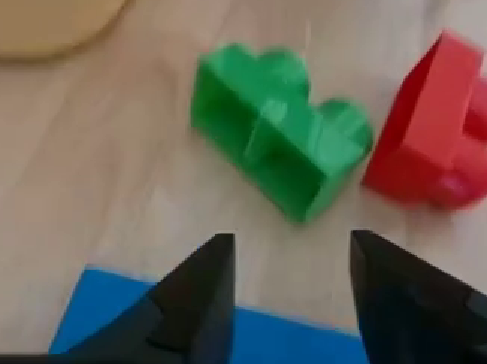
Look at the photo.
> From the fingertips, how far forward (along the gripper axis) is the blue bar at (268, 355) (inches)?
0.5 in from the fingertips.
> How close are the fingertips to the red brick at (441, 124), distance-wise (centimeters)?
Around 8.7 cm to the red brick at (441, 124).
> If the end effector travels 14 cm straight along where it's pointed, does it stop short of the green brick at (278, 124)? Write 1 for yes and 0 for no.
0
